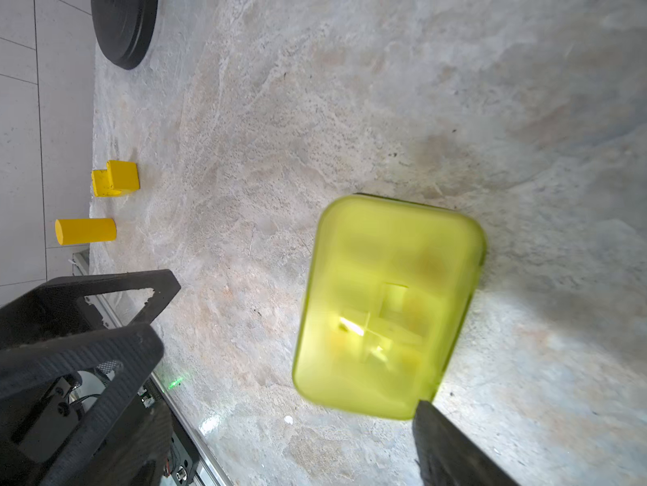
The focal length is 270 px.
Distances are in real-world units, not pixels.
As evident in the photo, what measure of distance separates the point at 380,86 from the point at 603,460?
0.19 meters

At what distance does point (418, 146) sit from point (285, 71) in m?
0.10

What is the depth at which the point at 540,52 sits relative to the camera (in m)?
0.13

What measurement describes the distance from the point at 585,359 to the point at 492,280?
4.2 centimetres

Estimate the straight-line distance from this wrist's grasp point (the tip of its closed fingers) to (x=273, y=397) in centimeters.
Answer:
15.1

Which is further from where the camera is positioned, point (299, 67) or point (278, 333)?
point (278, 333)

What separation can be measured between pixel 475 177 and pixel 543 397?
98mm

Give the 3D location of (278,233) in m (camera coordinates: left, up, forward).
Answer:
(0.036, 0.006, 0.204)

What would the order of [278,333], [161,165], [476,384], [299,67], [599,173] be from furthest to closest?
1. [161,165]
2. [278,333]
3. [299,67]
4. [476,384]
5. [599,173]

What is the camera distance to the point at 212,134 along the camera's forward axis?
23.2cm

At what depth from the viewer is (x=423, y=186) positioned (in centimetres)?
15.2

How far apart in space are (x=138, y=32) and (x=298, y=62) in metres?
0.20

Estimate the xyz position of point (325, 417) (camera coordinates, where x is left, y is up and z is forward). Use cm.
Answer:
(0.0, -12.0, 19.7)

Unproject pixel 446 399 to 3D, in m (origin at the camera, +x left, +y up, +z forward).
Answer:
(-0.065, -0.080, 0.154)

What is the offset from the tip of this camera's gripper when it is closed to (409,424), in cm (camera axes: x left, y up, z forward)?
(-6.2, -4.5, 7.4)

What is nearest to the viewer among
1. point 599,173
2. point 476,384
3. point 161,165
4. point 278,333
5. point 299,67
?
point 599,173

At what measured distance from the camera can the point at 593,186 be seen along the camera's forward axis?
0.12m

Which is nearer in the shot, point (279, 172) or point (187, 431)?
point (279, 172)

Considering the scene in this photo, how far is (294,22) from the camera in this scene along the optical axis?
18.2cm

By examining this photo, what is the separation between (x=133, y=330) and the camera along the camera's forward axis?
0.10 m

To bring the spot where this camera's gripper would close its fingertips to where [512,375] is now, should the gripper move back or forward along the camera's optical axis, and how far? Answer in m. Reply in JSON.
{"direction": "forward", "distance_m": 0.048}

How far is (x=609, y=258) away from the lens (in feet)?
0.40

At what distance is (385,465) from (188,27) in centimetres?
35.4

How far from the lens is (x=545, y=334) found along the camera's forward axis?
0.13 metres

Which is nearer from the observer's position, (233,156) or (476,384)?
(476,384)

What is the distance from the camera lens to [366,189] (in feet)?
0.55

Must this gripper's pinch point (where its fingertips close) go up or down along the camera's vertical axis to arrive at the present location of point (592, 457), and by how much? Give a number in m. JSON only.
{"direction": "down", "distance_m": 0.030}
